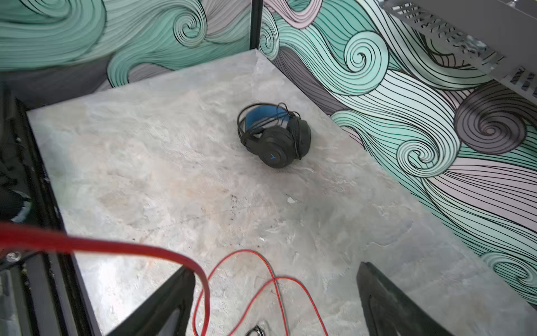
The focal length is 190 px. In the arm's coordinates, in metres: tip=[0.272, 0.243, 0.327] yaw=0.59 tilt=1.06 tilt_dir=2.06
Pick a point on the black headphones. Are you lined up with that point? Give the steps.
Black headphones: pixel (280, 145)
Spot straight below the gripper: (242, 292)
Offset right in the picture ≈ 0.058 m
Offset up in the picture ≈ 0.270 m
Picture right, in the arm's axes = (cos(yaw), sin(yaw)) = (cos(0.59), sin(0.59)) = (0.831, 0.556)
Picture up, in the arm's axes = (-sin(yaw), cos(yaw)) = (-0.556, 0.831)
Move = offset right × picture right + offset up × picture up = 0.058 × (0.831, 0.556) + 0.270 × (-0.556, 0.831) = (-0.102, 0.257) m
New position = tip + move = (0.272, 0.243) + (-0.102, 0.257) = (0.170, 0.500) m
Length of the move = √((-0.102)² + 0.257²) = 0.277 m
Lined up (within 0.02 m)? 0.277 ≥ 0.02, so no
